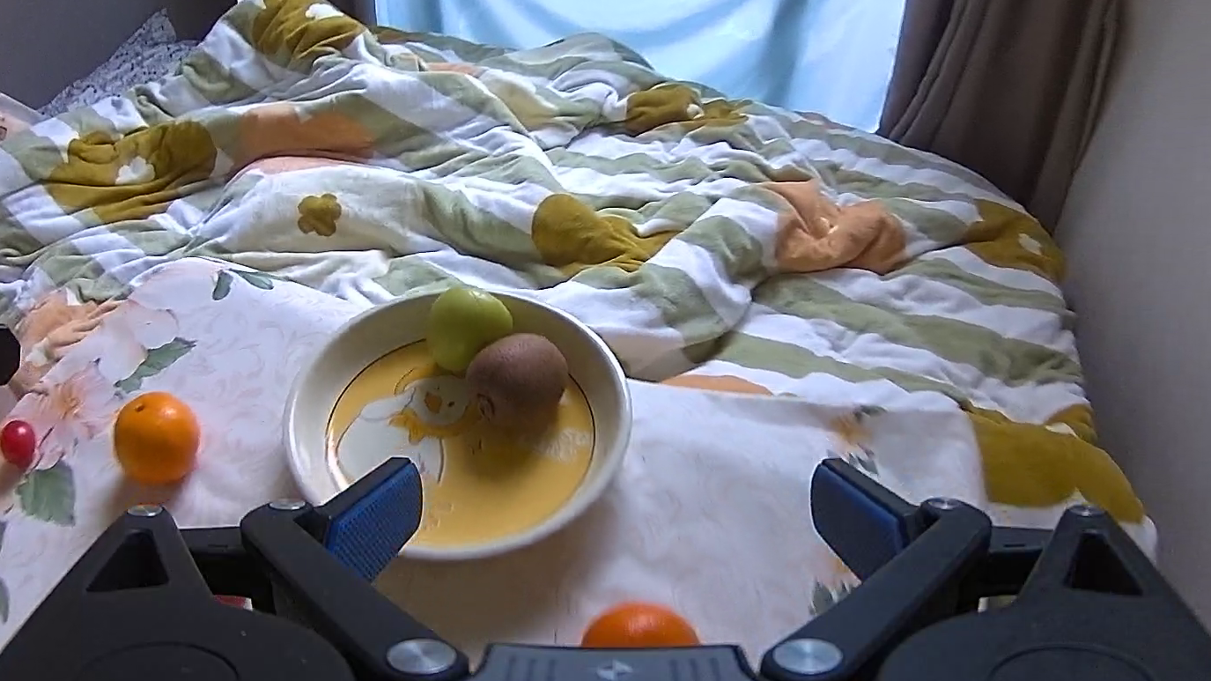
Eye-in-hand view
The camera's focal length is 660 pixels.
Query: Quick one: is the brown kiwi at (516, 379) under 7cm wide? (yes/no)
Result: yes
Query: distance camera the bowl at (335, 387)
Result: Around 38.2cm.
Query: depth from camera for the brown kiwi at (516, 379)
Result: I'd estimate 36.3cm.
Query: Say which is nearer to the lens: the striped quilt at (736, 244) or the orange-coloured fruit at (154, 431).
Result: That would be the orange-coloured fruit.
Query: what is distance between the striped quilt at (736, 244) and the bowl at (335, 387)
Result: About 54.2cm.
